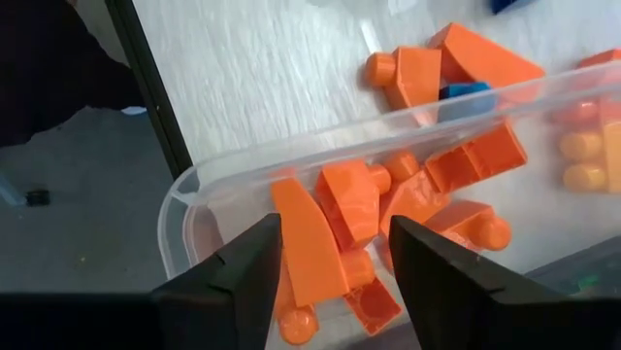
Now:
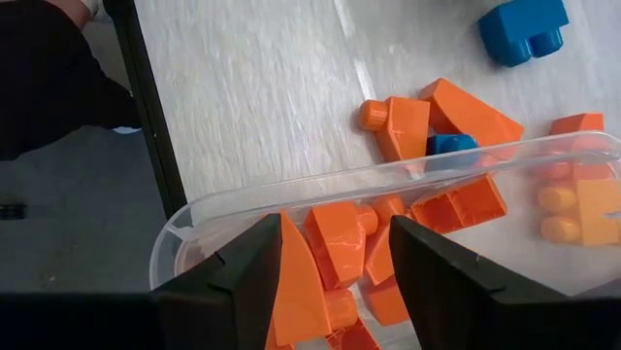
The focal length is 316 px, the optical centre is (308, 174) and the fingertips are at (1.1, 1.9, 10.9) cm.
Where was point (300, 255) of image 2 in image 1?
[313, 219]
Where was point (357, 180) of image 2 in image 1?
[365, 132]
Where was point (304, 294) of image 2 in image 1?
[319, 256]
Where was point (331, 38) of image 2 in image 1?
out of view
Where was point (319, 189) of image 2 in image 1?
[327, 143]
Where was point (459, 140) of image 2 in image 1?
[474, 89]
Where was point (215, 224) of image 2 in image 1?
[222, 187]
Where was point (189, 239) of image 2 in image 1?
[196, 204]
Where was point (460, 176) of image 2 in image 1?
[475, 124]
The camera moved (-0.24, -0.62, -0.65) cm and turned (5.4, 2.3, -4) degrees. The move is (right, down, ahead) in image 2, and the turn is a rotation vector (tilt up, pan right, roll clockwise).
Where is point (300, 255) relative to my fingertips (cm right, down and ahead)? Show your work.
In image 1: (313, 219)
Lens distortion: small
With the camera's turn undone = (313, 219) rotated by (-5.4, -2.3, 4) degrees = (296, 250)
Disparity in y = 250 − 255 = -5 px, too small to triangulate
Depth by eye ≈ 23.4 cm
Right of the camera = (x − centre x) × depth / focal length = (300 − 308) × 23.4 / 316 = -0.6 cm
Down from the camera = (y − centre y) × depth / focal length = (255 − 174) × 23.4 / 316 = 6.0 cm
Offset = (right, down, depth) − fingertips = (-0.6, 6.0, 23.4) − (1.1, 1.9, 10.9) = (-1.7, 4.1, 12.5) cm
Between the fingers? no
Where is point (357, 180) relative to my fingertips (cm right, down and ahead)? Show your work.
In image 1: (365, 132)
Lens distortion: small
With the camera's turn undone = (365, 132) rotated by (-5.4, -2.3, 4) degrees = (353, 166)
Disparity in y = 166 − 180 = -14 px
Pixels from centre = 166 − 174 = -8 px
Depth = (focal length × move down − pixels from centre × move ahead) / disparity = (316 × (-0.62) − (-8) × (-0.65)) / (-14) = (-195.92 − 5.2) / (-14) = -201.12 / (-14) = 14.4 cm
Right of the camera = (x − centre x) × depth / focal length = (357 − 308) × 14.4 / 316 = 2.2 cm
Down from the camera = (y − centre y) × depth / focal length = (180 − 174) × 14.4 / 316 = 0.3 cm
Offset = (right, down, depth) − fingertips = (2.2, 0.3, 14.4) − (1.1, 1.9, 10.9) = (1.1, -1.6, 3.5) cm
Between the fingers? no
